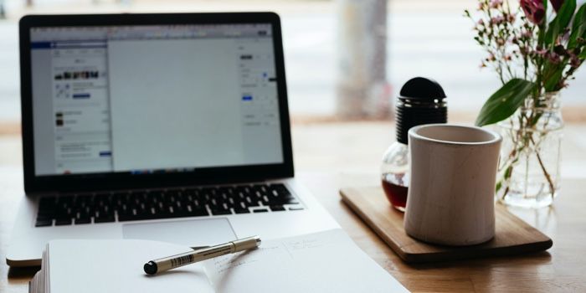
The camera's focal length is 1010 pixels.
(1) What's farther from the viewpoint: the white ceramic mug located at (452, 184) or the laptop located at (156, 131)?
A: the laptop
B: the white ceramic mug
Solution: A
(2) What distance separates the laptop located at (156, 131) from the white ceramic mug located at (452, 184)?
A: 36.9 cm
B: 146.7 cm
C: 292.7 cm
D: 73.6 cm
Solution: A
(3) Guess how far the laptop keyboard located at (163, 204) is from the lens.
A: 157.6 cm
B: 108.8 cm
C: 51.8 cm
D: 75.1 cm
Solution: B
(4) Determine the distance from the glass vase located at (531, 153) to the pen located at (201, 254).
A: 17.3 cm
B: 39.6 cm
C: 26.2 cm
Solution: B
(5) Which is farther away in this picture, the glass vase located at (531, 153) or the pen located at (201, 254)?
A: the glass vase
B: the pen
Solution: A
